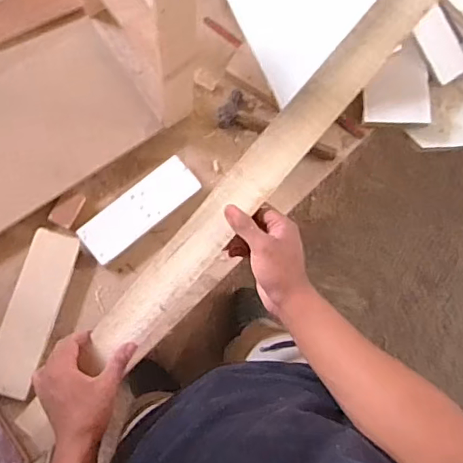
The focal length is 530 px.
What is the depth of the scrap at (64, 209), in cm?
76.2
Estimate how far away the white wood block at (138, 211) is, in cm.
76.4
